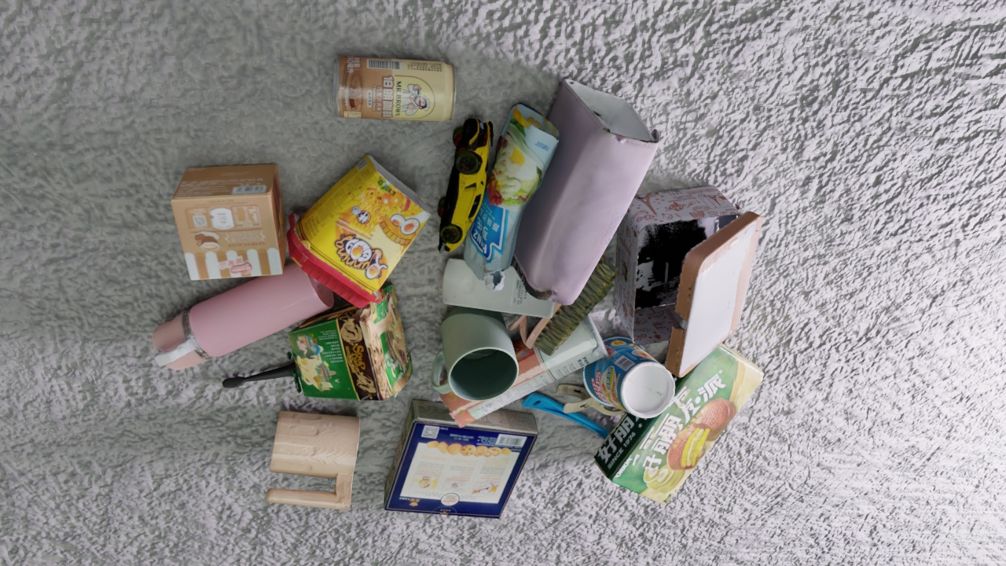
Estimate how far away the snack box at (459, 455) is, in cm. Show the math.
Edge pixels: (394, 457), (528, 457)
Physical size across the line of sight ~ 19.0 cm
Size in the image = 528 - 394 = 134 px
Focal length ~ 720 px
Depth = focal length * physical size / size in the image = 720 * 19.0 / 134 = 102.1 cm
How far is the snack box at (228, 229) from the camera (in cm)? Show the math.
Edge pixels: (226, 165), (226, 278)
Physical size across the line of sight ~ 11.7 cm
Size in the image = 278 - 165 = 113 px
Depth = focal length * physical size / size in the image = 720 * 11.7 / 113 = 74.5 cm
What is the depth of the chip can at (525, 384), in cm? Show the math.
Edge pixels: (445, 406), (598, 330)
Physical size across the line of sight ~ 22.0 cm
Size in the image = sqrt((598 - 445)**2 + (406 - 330)**2) = 171 px
Depth = focal length * physical size / size in the image = 720 * 22.0 / 171 = 92.6 cm
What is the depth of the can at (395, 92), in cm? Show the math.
Edge pixels: (337, 86), (454, 93)
Physical size across the line of sight ~ 11.5 cm
Size in the image = sqrt((454 - 337)**2 + (93 - 86)**2) = 117 px
Depth = focal length * physical size / size in the image = 720 * 11.5 / 117 = 70.8 cm
